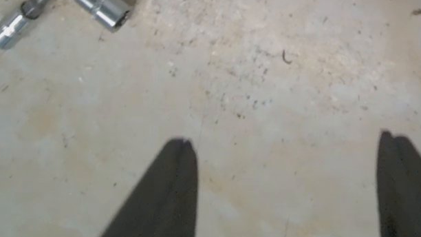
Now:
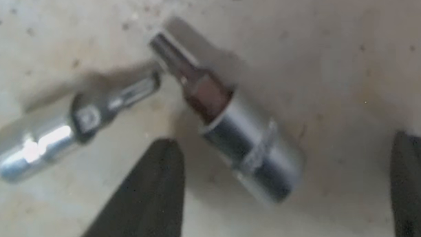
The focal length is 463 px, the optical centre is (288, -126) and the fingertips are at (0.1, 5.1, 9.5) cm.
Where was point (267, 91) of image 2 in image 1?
out of view
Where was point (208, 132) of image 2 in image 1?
out of view
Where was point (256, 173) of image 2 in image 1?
[100, 10]
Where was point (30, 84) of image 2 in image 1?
[8, 5]
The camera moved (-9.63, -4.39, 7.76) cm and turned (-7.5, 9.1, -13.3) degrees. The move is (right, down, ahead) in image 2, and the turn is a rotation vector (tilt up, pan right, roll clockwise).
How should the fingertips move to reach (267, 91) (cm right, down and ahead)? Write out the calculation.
In image 1: out of view, so can't triangulate
Estimated depth ≈ 9.0 cm
Right of the camera ≈ -0.4 cm
Down from the camera ≈ 3.9 cm
From the fingertips = (right, down, depth) - fingertips = (-0.4, 3.9, 9.0) - (0.1, 5.1, 9.5) = (-0.5, -1.2, -0.5) cm
Between the fingers? maybe
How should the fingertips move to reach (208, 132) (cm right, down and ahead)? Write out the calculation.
In image 1: out of view, so can't triangulate
Estimated depth ≈ 8.4 cm
Right of the camera ≈ -1.5 cm
Down from the camera ≈ 4.3 cm
From the fingertips = (right, down, depth) - fingertips = (-1.5, 4.3, 8.4) - (0.1, 5.1, 9.5) = (-1.6, -0.8, -1.1) cm
Between the fingers? maybe
